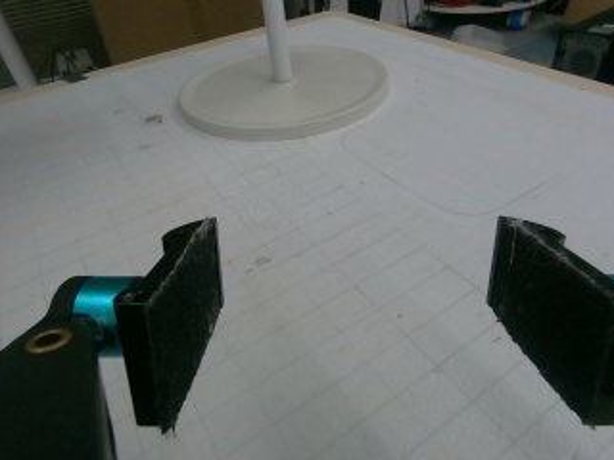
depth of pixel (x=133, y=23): 176 centimeters
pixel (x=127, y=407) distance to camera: 18 centimeters
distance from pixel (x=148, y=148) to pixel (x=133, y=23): 172 centimeters
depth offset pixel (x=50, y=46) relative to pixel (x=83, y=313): 205 centimeters
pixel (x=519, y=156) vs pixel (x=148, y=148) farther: pixel (x=148, y=148)
